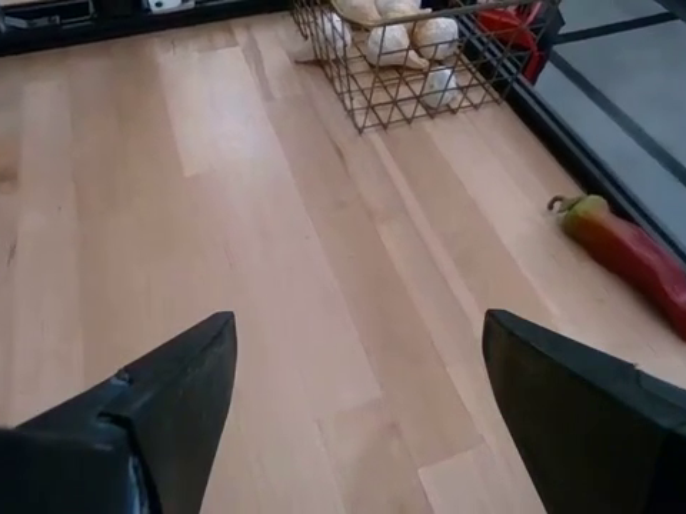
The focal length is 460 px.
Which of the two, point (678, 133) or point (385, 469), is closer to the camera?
point (385, 469)

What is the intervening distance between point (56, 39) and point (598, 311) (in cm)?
60.1

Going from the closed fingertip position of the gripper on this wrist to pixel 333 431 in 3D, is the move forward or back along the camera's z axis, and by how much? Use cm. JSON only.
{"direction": "forward", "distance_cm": 18.0}

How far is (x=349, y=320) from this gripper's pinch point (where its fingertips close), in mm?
227

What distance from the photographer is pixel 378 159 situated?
16.92 inches

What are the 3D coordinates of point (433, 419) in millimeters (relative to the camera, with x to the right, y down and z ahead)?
(57, 103, 299)

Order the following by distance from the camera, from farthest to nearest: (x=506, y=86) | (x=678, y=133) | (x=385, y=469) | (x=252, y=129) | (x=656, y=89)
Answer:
(x=656, y=89), (x=678, y=133), (x=506, y=86), (x=252, y=129), (x=385, y=469)

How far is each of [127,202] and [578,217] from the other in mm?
368

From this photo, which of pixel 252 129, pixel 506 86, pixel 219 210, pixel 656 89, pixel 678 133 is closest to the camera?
pixel 219 210

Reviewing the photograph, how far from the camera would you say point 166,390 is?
0.222 feet

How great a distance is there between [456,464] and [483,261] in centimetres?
15.5

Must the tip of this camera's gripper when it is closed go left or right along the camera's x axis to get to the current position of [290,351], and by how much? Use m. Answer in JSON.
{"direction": "left", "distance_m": 0.040}

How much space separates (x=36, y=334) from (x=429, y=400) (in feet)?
0.899

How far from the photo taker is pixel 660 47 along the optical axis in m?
2.125

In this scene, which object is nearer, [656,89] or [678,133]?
[678,133]

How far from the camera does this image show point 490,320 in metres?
0.105

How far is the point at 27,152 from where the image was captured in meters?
0.411

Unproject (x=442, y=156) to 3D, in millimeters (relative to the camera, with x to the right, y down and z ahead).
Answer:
(91, -93, 437)

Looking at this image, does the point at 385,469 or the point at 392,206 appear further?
the point at 392,206

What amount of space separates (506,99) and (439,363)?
0.305 metres

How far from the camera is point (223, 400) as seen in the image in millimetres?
95

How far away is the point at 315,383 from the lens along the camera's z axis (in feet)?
1.006

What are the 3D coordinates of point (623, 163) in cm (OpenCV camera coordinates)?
(97.9, -32.8, 168.4)

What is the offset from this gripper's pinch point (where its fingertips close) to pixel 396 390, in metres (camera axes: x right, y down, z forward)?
(0.031, 0.069, 0.198)

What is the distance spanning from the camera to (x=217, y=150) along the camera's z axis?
426 millimetres

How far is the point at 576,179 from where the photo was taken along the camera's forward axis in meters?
0.428

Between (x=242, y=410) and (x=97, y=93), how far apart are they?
0.370 meters
